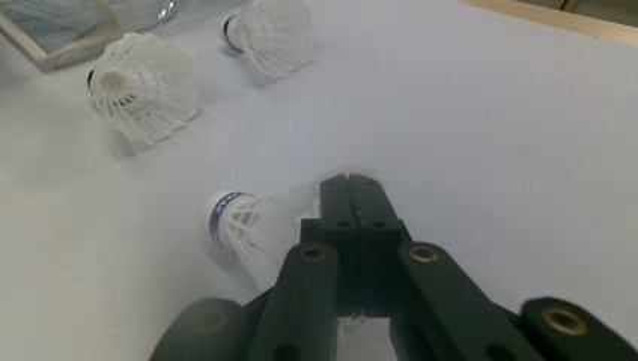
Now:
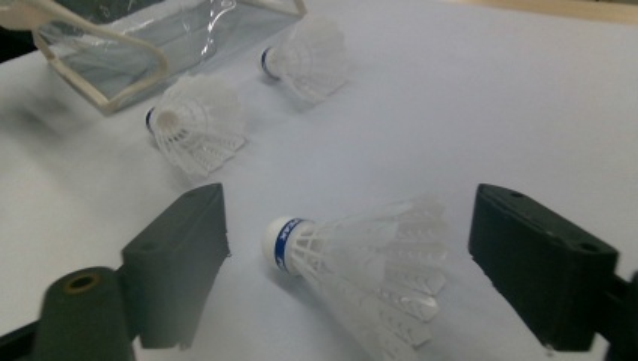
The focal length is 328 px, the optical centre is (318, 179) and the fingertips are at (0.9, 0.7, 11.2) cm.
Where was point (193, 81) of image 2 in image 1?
[142, 41]
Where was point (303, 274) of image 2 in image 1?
[235, 249]
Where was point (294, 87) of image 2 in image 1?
[255, 61]
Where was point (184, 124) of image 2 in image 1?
[132, 88]
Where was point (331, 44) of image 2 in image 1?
[297, 19]
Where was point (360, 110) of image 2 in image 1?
[322, 90]
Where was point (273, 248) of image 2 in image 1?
[208, 222]
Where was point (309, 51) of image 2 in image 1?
[274, 25]
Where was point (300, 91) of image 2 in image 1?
[261, 65]
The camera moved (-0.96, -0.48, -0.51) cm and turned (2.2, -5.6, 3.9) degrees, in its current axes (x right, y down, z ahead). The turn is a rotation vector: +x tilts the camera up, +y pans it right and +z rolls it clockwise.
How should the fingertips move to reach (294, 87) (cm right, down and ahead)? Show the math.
In image 1: (255, 61)
Lens distortion: small
Corrected for the turn = (255, 61) rotated by (-2.2, 5.6, -3.9) degrees = (281, 80)
Parallax in x = 281 - 294 = -13 px
Pixels from centre = 281 - 318 = -37 px
Depth = (focal length × move right - pixels from centre × move ahead) / parallax = (328 × (-0.96) - (-37) × (-0.51)) / (-13) = (-314.88 - 18.87) / (-13) = -333.75 / (-13) = 25.7 cm
Right of the camera = (x - centre x) × depth / focal length = (294 - 318) × 25.7 / 328 = -1.9 cm
Down from the camera = (y - centre y) × depth / focal length = (87 - 179) × 25.7 / 328 = -7.2 cm
Offset = (right, down, depth) - fingertips = (-1.9, -7.2, 25.7) - (0.9, 0.7, 11.2) = (-2.8, -7.9, 14.5) cm
Would the fingertips close on that exact spot? no
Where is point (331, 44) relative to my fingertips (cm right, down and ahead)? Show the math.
In image 1: (297, 19)
Lens distortion: small
Corrected for the turn = (297, 19) rotated by (-2.2, 5.6, -3.9) degrees = (319, 35)
Parallax in x = 319 - 331 = -12 px
Pixels from centre = 319 - 318 = 1 px
Depth = (focal length × move right - pixels from centre × move ahead) / parallax = (328 × (-0.96) - 1 × (-0.51)) / (-12) = (-314.88 - (-0.51)) / (-12) = -314.37 / (-12) = 26.2 cm
Right of the camera = (x - centre x) × depth / focal length = (331 - 318) × 26.2 / 328 = 1.0 cm
Down from the camera = (y - centre y) × depth / focal length = (44 - 179) × 26.2 / 328 = -10.8 cm
Offset = (right, down, depth) - fingertips = (1.0, -10.8, 26.2) - (0.9, 0.7, 11.2) = (0.1, -11.5, 15.0) cm
Would the fingertips close on that exact spot? no
